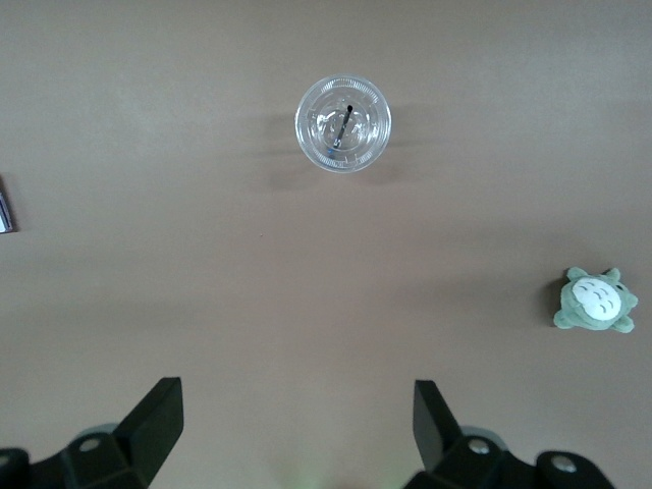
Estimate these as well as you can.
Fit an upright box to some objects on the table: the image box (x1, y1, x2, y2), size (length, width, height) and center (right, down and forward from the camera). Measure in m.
green plush toy: [553, 267, 638, 333]; [0.096, 0.084, 0.075]; [0.385, 0.080, 0.554] m

